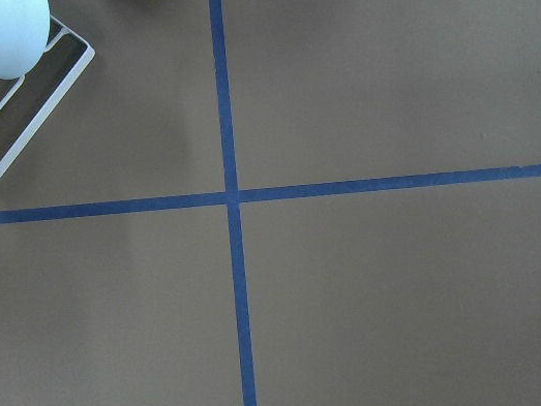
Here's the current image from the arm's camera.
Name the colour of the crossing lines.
The crossing lines are blue.

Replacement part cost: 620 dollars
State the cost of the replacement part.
620 dollars

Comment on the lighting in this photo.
The lighting is rather dim and soft, with faint shadows.

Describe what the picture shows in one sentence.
A plain surface is divided by two crossing lines, with part of a pale rounded object and a light-edged frame at the top left.

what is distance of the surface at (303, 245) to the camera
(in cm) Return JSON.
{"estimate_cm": 37.6}

